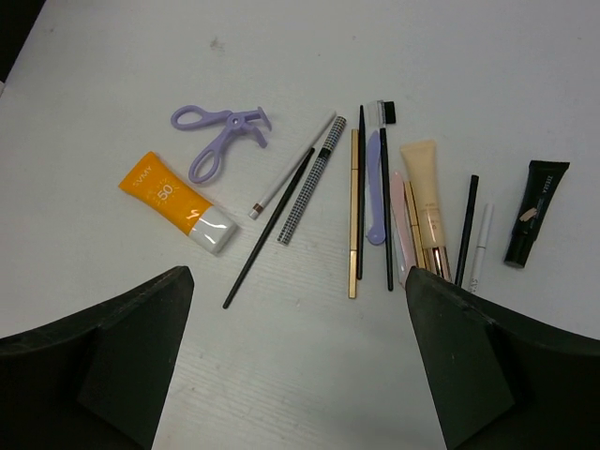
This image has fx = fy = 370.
Someone directly in front of the camera, looking back at it, wants to face the beige tube located at <427, 201>. Should they turn left or right?
left
Which edge of the black tube located at <536, 211>, right or left as the camera sees it, should a person grab to hold it at the end farthest from the gripper?
right
If the image were wrongly displayed as its mirror image, which way would one look from the black tube located at <536, 211> to find the checkered pencil located at <311, 179>, left or right?
right
If you packed items into a bag while scanning the picture left to right, would the beige tube located at <427, 201> go in after the checkered pencil located at <311, 179>?
yes
Say someone nudges the orange tube located at <173, 199> straight away from the middle of the picture. Would it slide left or right?
left
